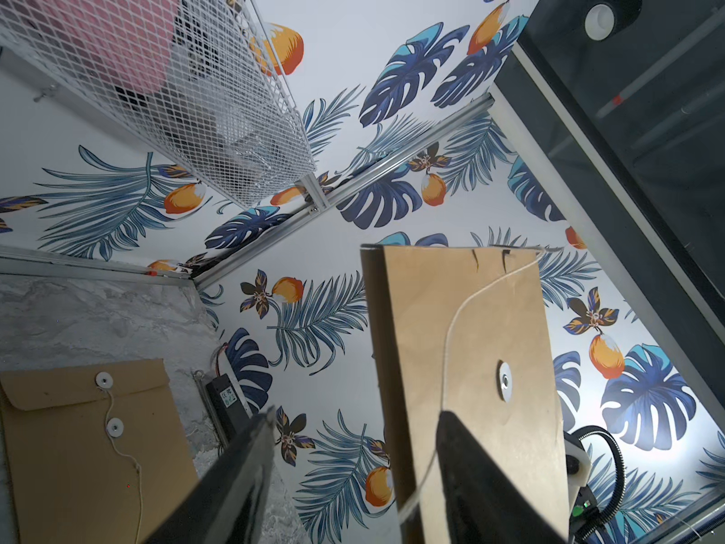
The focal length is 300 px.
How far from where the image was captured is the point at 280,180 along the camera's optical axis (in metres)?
0.358

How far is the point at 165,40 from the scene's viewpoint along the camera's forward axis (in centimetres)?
16.2

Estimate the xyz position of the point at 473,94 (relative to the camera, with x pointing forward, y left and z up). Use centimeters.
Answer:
(79.6, -29.4, 44.1)

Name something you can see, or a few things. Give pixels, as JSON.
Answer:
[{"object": "string", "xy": [445, 370]}]

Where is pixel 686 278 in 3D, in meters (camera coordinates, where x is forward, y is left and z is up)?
(1.785, -1.846, -0.029)

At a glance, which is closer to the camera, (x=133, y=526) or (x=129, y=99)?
(x=129, y=99)

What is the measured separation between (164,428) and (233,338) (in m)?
0.376

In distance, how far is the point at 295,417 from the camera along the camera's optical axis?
818 millimetres

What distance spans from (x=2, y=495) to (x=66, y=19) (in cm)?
39.5

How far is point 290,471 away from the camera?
2.641 feet

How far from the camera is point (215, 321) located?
0.859 metres

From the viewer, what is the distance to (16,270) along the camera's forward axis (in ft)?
1.283

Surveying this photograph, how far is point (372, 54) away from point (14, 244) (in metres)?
0.580

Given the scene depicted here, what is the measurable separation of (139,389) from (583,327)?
0.949m

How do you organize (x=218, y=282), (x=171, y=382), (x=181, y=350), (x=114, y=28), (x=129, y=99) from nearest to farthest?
(x=114, y=28)
(x=129, y=99)
(x=171, y=382)
(x=181, y=350)
(x=218, y=282)

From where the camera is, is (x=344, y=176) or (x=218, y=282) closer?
(x=344, y=176)

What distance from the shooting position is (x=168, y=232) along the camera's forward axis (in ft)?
1.968

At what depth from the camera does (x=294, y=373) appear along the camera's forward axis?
0.829 m
